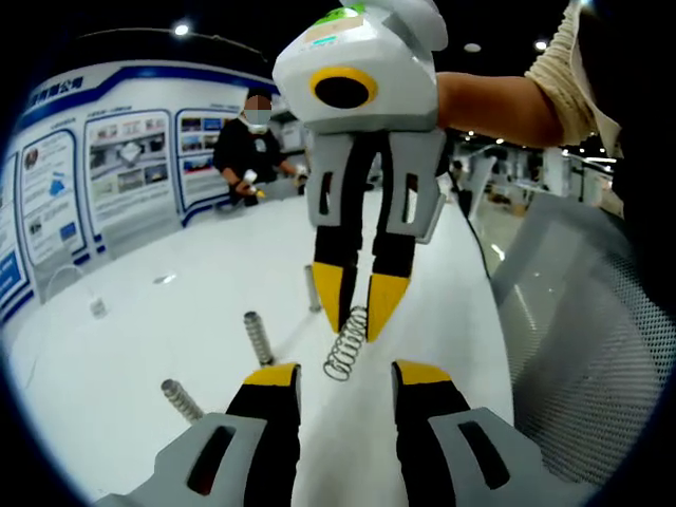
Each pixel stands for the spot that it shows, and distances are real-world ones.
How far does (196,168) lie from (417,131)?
2.437 metres

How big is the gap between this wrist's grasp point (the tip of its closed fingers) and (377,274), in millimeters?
53

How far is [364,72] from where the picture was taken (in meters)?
0.061

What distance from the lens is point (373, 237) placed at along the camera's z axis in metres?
0.515

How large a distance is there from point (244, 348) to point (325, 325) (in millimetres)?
92

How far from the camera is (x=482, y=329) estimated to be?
0.199m

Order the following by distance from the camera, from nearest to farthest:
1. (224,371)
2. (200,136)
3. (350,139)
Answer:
(350,139), (224,371), (200,136)

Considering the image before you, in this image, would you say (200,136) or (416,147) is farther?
(200,136)

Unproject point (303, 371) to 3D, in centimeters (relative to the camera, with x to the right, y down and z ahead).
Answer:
(-3.3, 9.9, 17.9)

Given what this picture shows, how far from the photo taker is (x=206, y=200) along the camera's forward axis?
200.7 centimetres

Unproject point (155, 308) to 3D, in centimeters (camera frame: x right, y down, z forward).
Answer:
(-30.3, 8.2, 26.7)

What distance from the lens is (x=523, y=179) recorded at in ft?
11.649

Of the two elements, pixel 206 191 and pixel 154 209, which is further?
pixel 206 191

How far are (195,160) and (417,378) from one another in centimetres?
249.5

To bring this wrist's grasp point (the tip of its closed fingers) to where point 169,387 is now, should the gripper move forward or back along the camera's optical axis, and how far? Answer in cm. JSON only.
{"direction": "back", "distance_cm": 2.5}

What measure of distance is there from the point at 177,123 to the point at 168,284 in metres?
2.150

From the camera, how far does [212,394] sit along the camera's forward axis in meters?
0.146

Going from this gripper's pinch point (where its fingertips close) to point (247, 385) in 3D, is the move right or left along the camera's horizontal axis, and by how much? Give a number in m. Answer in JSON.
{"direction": "left", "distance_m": 0.044}

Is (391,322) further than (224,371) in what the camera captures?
Yes

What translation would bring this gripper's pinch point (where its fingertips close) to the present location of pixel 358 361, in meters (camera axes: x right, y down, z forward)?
(0.012, 0.034, 0.070)

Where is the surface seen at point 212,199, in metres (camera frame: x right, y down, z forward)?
(-1.387, -0.642, 2.080)

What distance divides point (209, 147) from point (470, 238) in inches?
98.28

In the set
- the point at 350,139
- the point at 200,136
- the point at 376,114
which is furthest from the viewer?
the point at 200,136

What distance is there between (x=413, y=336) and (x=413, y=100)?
0.662 feet

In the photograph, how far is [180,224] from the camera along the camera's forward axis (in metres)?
0.902

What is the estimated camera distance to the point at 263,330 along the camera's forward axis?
0.565ft

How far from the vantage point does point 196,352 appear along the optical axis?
0.193 m
